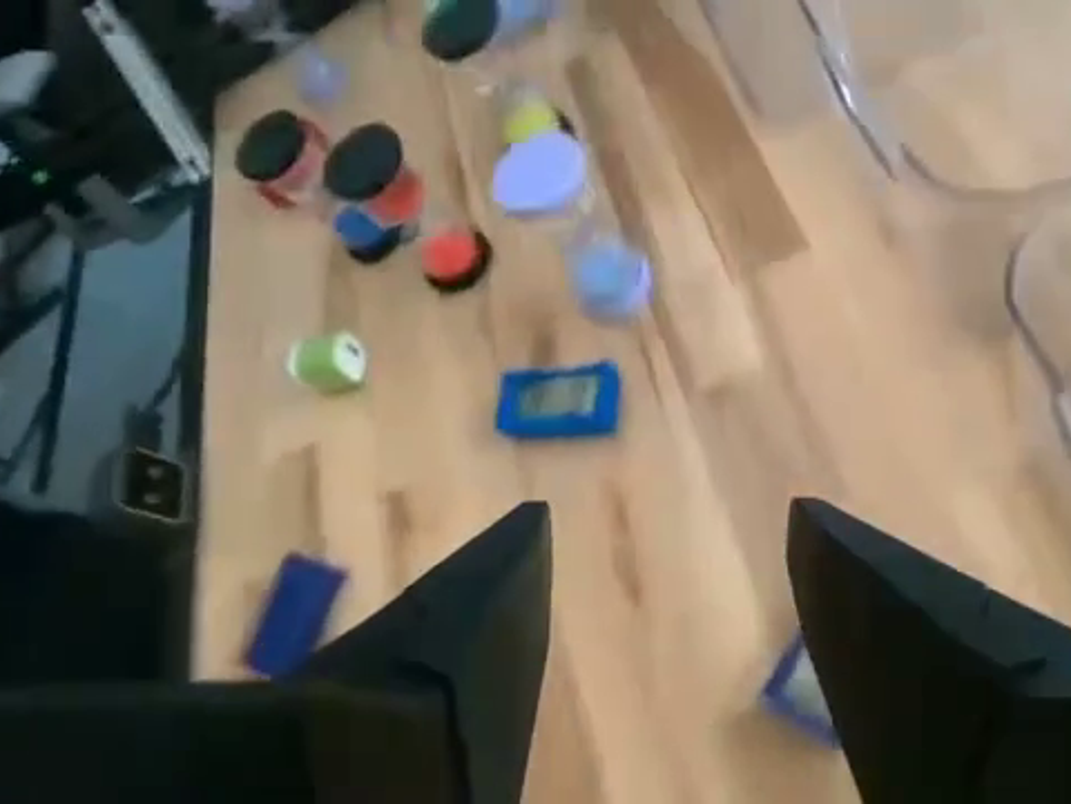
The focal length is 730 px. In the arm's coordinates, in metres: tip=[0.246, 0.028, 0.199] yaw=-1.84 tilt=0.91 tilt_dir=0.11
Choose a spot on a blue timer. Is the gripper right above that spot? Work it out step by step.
Blue timer: at (558, 400)
Spot straight below the gripper: (876, 668)
Gap right in the image ≈ -0.133 m
Gap up in the image ≈ 0.133 m
Image right, in the arm's axes = (cos(yaw), sin(yaw)) = (cos(-1.84), sin(-1.84)) = (-0.266, -0.964)
Image up, in the arm's axes = (-sin(yaw), cos(yaw)) = (0.964, -0.266)
Move = gap right · image right + gap up · image up = -0.133 · (-0.266, -0.964) + 0.133 · (0.964, -0.266) = (0.164, 0.093) m
Goal = tip + move = (0.246, 0.028) + (0.164, 0.093) = (0.410, 0.121) m
Distance to move = √(0.164² + 0.093²) = 0.189 m
Lined up (within 0.02 m)? 0.189 ≥ 0.02, so no
